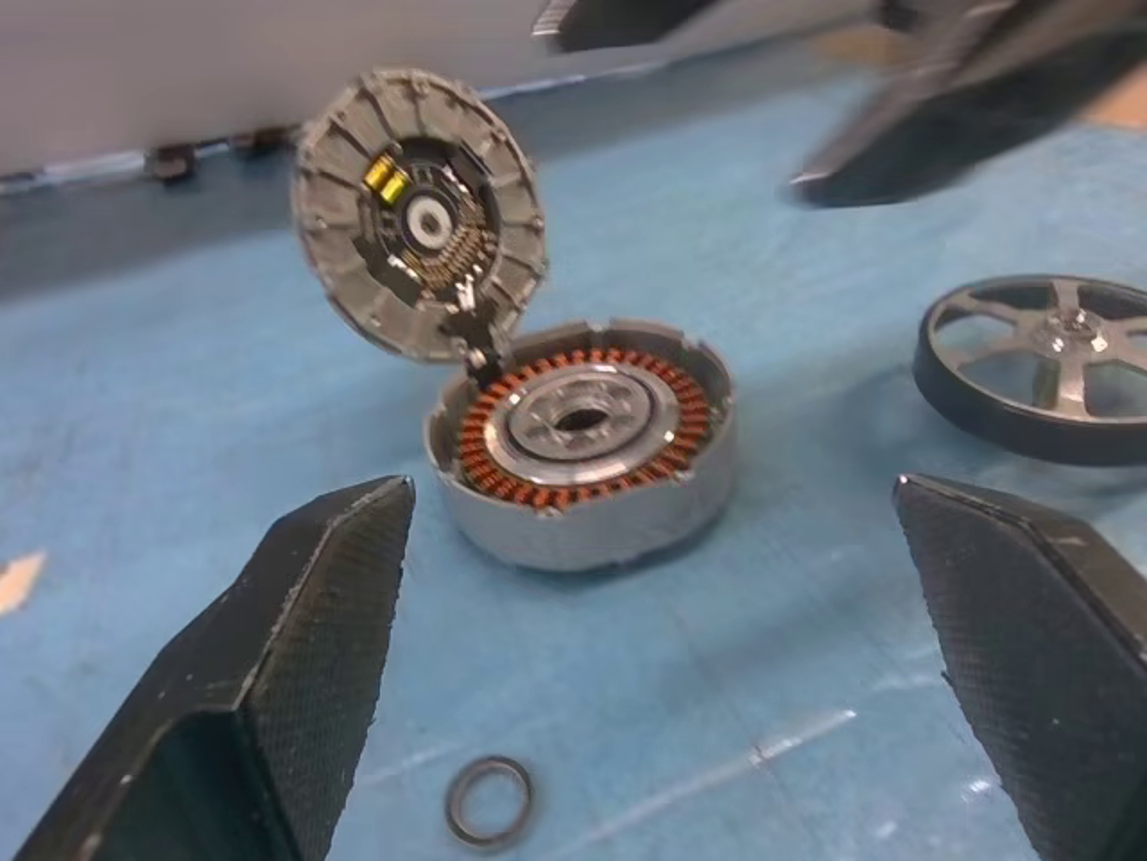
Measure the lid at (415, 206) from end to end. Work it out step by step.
Physical size ≈ 9.0 cm
Endpoints: (351, 85), (488, 343)
Size in pixels = √((488 - 351)² + (343 - 85)²) = 292 px
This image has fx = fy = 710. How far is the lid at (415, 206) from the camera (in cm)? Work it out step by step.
Depth = focal length · physical size / size in pixels = 710 · 9.0 / 292 = 21.9 cm
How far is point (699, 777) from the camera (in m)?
0.152
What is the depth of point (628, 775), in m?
0.155
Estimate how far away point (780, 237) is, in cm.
35.3
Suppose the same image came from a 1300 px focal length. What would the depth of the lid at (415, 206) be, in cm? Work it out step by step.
Depth = focal length · physical size / size in pixels = 1300 · 9.0 / 292 = 40.1 cm
